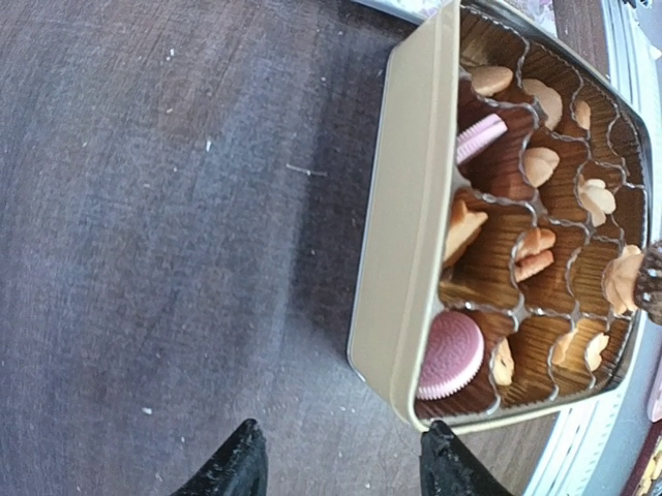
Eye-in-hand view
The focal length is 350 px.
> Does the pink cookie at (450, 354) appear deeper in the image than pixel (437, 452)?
Yes
